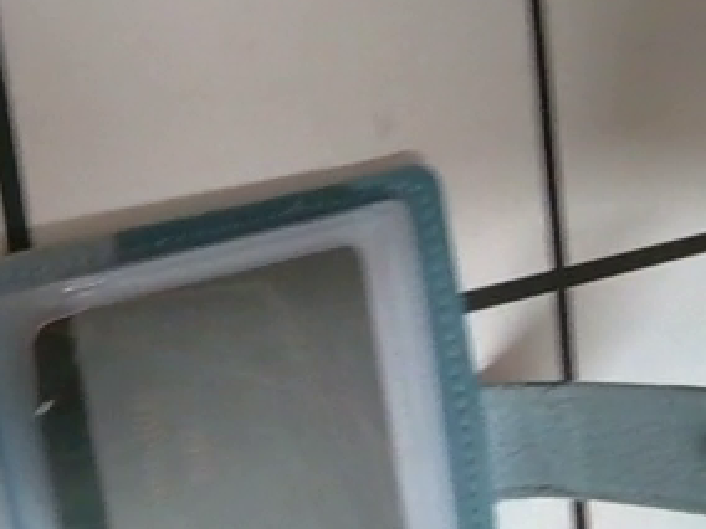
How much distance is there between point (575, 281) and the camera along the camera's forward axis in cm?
19.4

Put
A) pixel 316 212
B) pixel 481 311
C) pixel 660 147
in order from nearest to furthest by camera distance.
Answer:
pixel 316 212 < pixel 481 311 < pixel 660 147

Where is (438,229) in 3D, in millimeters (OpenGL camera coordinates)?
(14, 6, -173)

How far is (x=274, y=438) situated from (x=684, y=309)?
9.7 centimetres

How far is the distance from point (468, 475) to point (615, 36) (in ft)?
0.283

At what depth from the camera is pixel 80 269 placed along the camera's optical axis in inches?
5.44

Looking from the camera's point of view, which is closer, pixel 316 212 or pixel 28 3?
pixel 28 3

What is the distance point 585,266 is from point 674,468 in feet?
0.136

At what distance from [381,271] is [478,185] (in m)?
0.026

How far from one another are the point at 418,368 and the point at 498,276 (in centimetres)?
2.4

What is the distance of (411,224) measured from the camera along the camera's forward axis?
17.0cm

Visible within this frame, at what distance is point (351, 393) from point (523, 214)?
1.88 inches

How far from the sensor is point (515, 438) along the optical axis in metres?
0.185

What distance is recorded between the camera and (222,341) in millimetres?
151

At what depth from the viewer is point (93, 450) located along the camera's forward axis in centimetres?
14.0

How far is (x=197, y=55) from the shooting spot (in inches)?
5.78

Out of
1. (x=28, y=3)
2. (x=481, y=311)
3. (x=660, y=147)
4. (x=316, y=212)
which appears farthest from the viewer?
(x=660, y=147)

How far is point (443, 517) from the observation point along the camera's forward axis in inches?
6.97

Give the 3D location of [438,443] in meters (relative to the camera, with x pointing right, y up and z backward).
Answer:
(0.014, -0.031, -0.176)

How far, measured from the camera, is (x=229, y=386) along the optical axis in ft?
0.498

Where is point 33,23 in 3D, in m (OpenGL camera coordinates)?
(-0.044, 0.034, -0.132)

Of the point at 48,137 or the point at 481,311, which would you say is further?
the point at 481,311

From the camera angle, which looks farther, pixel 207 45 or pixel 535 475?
pixel 535 475
